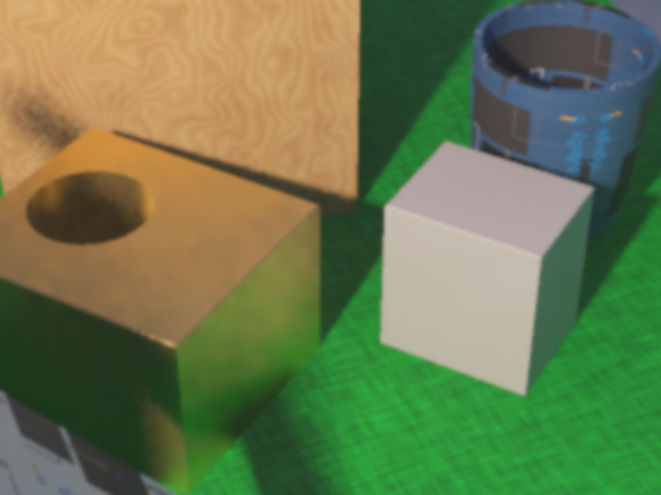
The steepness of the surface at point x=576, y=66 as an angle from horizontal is 87°.
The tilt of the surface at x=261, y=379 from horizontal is 90°.
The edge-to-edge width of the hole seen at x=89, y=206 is 3 centimeters.
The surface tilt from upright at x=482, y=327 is 0°.
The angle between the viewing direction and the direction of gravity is 53°.
